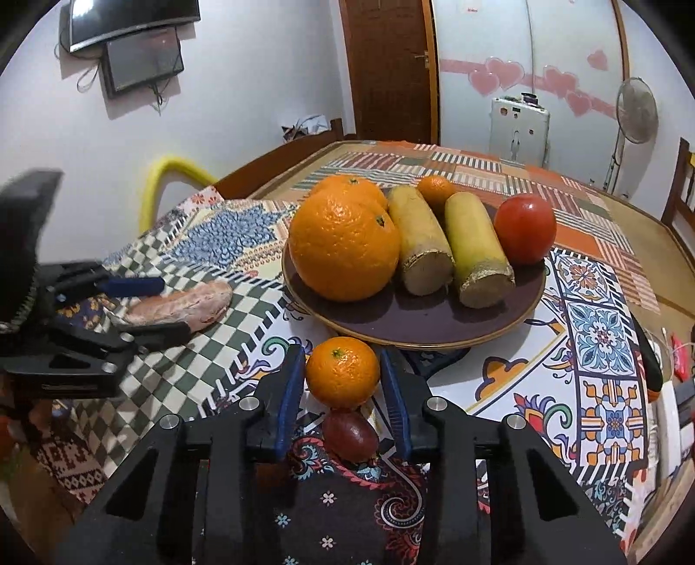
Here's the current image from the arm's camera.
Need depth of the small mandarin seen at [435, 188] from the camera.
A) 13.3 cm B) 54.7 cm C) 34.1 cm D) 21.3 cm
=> D) 21.3 cm
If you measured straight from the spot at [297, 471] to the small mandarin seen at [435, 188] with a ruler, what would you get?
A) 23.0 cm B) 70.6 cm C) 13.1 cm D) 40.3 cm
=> A) 23.0 cm
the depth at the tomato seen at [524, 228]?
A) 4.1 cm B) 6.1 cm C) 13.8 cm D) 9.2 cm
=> C) 13.8 cm
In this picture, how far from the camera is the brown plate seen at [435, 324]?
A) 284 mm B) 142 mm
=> B) 142 mm
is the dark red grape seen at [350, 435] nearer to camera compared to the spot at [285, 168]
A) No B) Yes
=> B) Yes
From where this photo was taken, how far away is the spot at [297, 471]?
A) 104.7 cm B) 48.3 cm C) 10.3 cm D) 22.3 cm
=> C) 10.3 cm
